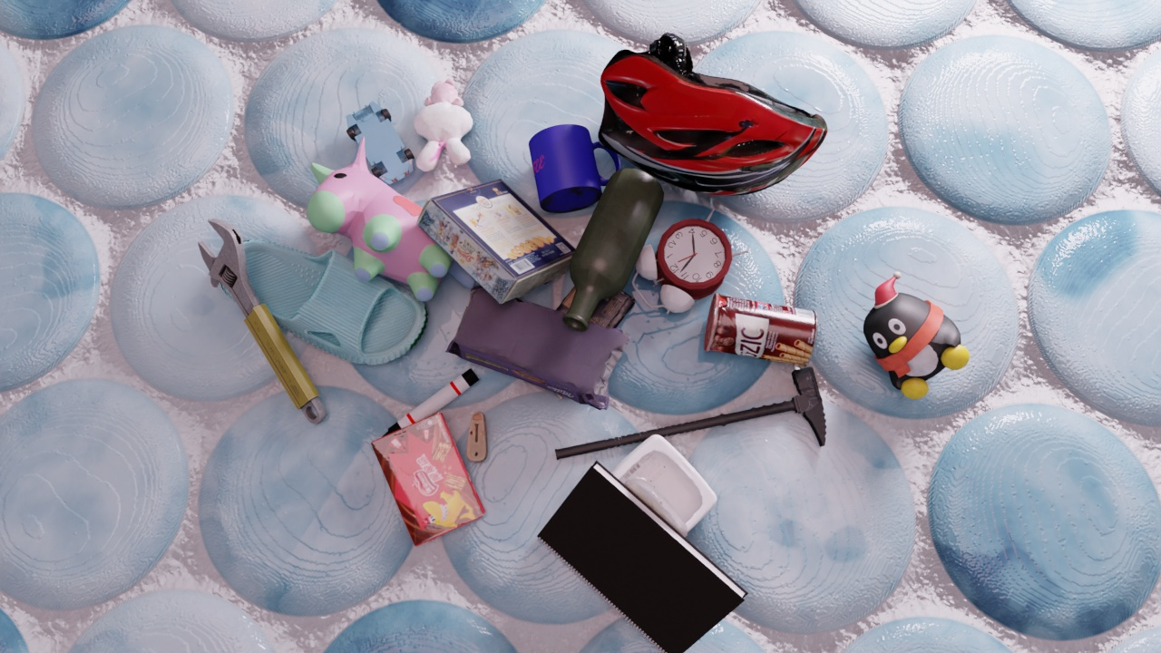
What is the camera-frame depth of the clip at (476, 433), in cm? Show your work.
Opposite edges: (477, 411), (477, 462)
Physical span parallel to the image plane ≈ 6.1 cm
Span in pixels = 462 − 411 = 51 px
Focal length ≈ 830 px
Depth = focal length × physical span ÷ span in pixels = 830 × 6.1 ÷ 51 = 99.3 cm
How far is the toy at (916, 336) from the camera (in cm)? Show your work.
Opposite edges: (892, 275), (962, 368)
Physical span parallel to the image plane ≈ 13.6 cm
Span in pixels = √((962 − 892)² + (368 − 275)²) = 116 px
Depth = focal length × physical span ÷ span in pixels = 830 × 13.6 ÷ 116 = 97.3 cm
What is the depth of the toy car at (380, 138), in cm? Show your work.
Opposite edges: (360, 109), (402, 180)
Physical span parallel to the image plane ≈ 10.8 cm
Span in pixels = √((402 − 360)² + (180 − 109)²) = 82 px
Depth = focal length × physical span ÷ span in pixels = 830 × 10.8 ÷ 82 = 109.3 cm
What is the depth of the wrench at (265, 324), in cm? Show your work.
Opposite edges: (210, 220), (315, 424)
Physical span parallel to the image plane ≈ 27.7 cm
Span in pixels = √((315 − 210)² + (424 − 220)²) = 229 px
Depth = focal length × physical span ÷ span in pixels = 830 × 27.7 ÷ 229 = 100.4 cm
